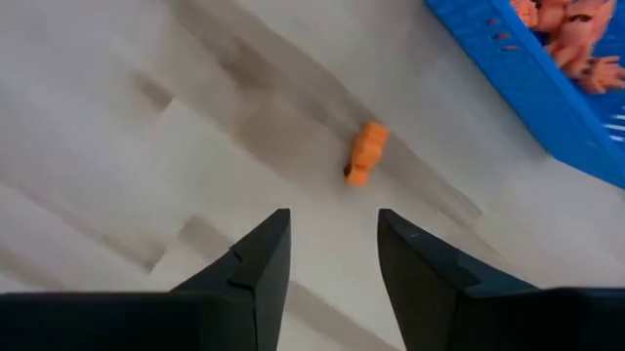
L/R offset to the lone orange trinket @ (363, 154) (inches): right 0.6
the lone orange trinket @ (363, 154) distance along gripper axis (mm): 59
